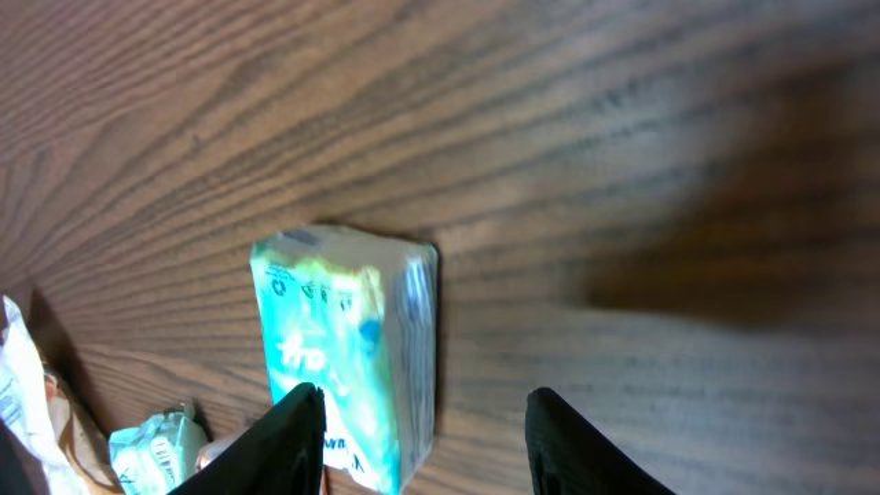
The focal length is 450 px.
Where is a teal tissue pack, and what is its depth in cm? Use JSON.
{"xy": [344, 351], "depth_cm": 12.0}
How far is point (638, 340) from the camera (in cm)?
10.8
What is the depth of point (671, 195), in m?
0.095
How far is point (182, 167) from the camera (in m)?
0.179
